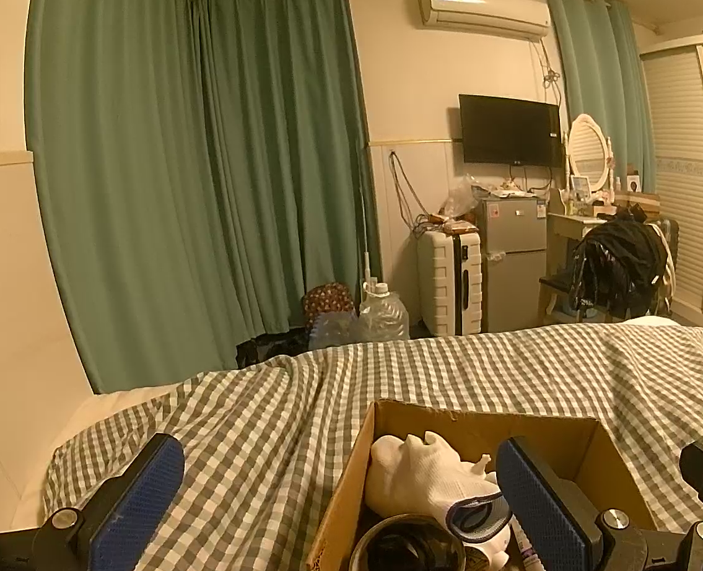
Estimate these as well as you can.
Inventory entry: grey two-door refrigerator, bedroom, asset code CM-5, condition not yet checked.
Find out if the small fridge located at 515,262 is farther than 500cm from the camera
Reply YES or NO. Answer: NO
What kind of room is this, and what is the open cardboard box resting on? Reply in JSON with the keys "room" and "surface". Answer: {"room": "bedroom", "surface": "bed with a checked cover"}
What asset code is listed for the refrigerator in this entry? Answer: The asset code listed for the refrigerator is CM-5.
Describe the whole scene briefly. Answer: A bed with a checked cover fills the foreground, with an open box on it holding a white glove-like item and a dark round object. Behind it are long green curtains, a pale suitcase, a grey fridge and a dressing table with an oval mirror. A screen and an air conditioner are fixed to the wall.
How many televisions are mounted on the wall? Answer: There is one television on the wall.
